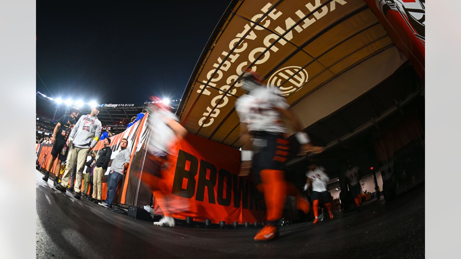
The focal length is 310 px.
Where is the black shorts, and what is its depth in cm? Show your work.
Location: (268, 153)
Edges: (254, 182), (279, 134)
Apparent span = √((279 − 254)² + (182 − 134)²) = 54 px
Actual span ≈ 58.0 cm
Distance from the camera = focal length × actual span / apparent span = 310 × 58.0 / 54 = 333.0 cm
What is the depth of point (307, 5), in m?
3.371
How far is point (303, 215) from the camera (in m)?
3.399
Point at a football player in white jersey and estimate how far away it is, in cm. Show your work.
Location: (268, 148)
Edges: (256, 73), (277, 236)
Apparent span = √((277 − 256)² + (236 − 73)²) = 164 px
Actual span ≈ 178.3 cm
Distance from the camera = focal length × actual span / apparent span = 310 × 178.3 / 164 = 337.0 cm
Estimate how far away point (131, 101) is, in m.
4.125
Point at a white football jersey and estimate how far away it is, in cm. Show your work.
Location: (262, 109)
Edges: (237, 99), (286, 127)
Apparent span = √((286 − 237)² + (127 − 99)²) = 56 px
Actual span ≈ 61.2 cm
Distance from the camera = focal length × actual span / apparent span = 310 × 61.2 / 56 = 338.8 cm
